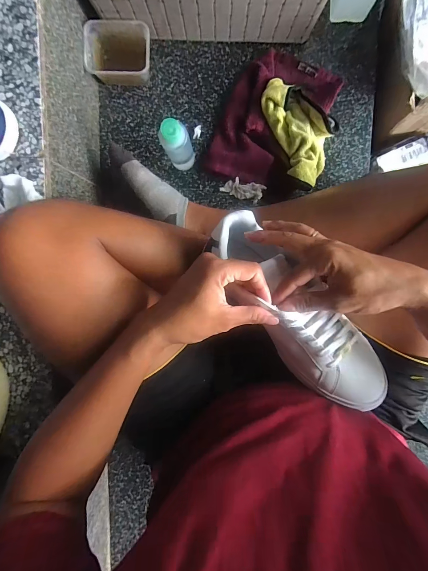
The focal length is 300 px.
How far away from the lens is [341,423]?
0.32 m

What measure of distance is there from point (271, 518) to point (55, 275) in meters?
0.29

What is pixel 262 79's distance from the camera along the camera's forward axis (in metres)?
0.51

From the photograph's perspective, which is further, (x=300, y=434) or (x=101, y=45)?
(x=101, y=45)

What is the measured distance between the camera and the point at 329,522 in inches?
8.72

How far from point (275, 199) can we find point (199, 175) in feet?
0.49

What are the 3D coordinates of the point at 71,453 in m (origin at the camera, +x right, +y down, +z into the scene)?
(-0.144, 0.170, 0.300)

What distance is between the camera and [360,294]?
29.2 cm

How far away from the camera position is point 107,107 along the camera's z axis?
544 millimetres

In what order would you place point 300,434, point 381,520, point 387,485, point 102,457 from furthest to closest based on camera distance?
1. point 102,457
2. point 300,434
3. point 387,485
4. point 381,520

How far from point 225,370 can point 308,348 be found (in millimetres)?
131

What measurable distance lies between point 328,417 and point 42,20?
0.59 metres

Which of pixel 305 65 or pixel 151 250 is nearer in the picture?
pixel 151 250

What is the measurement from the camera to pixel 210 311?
11.51 inches

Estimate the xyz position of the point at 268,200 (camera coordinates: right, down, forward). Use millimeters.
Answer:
(102, -159, 557)

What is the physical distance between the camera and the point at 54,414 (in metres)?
0.32

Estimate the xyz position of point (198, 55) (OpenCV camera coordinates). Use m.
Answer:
(-0.029, -0.416, 0.534)

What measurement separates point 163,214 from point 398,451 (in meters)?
0.44

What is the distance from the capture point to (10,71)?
1.229ft

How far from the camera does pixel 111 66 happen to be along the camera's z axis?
1.755 feet

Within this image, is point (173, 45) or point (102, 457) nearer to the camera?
point (102, 457)

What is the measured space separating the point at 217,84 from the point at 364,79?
26.6 centimetres

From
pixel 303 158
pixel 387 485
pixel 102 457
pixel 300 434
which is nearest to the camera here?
pixel 387 485
